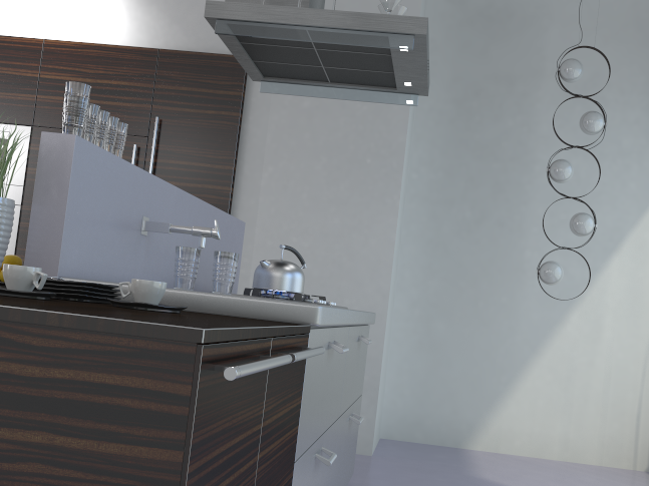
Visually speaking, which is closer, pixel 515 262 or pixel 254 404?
pixel 254 404

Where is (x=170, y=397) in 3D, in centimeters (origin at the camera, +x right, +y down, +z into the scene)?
(-22, 22, 127)

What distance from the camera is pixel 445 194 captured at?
6.59m

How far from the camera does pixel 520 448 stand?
636 centimetres

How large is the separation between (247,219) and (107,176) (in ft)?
10.3

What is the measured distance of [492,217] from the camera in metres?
6.53

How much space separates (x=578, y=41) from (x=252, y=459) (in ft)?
18.3

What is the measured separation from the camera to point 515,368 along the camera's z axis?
6421 millimetres

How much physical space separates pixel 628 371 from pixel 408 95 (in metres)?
3.03

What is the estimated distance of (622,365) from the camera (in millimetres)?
6326

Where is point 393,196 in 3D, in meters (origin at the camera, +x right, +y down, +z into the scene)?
(0.45, -0.30, 5.77)

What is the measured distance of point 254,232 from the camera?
5.86m

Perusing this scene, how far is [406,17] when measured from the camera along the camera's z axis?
356 centimetres

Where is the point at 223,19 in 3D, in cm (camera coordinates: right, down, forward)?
(-41, -91, 367)

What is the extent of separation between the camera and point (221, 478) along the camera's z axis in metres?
1.48

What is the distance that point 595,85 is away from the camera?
21.4 ft

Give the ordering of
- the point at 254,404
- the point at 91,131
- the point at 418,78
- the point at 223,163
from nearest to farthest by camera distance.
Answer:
the point at 254,404 → the point at 91,131 → the point at 418,78 → the point at 223,163

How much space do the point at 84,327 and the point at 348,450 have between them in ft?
9.41

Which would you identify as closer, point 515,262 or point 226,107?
point 226,107

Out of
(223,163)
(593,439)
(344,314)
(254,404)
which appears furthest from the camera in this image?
(593,439)

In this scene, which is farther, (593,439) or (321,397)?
(593,439)

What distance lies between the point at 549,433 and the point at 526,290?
105cm

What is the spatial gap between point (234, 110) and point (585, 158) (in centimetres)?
259
